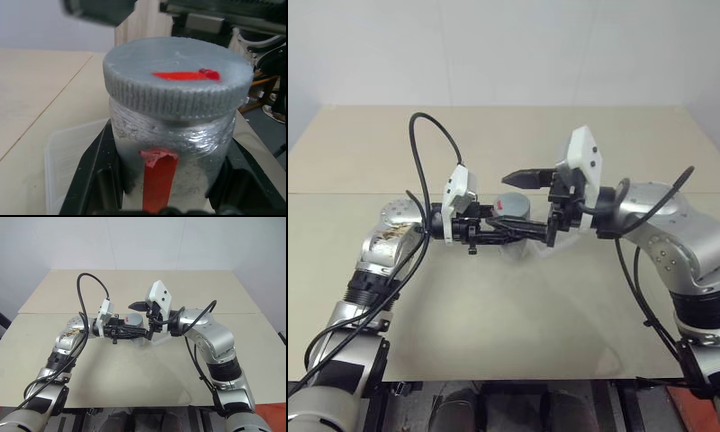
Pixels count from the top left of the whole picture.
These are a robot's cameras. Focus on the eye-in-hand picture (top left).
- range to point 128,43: 6.8 cm.
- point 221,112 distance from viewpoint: 5.1 cm.
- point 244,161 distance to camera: 6.3 cm.
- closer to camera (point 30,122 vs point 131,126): Point 131,126.
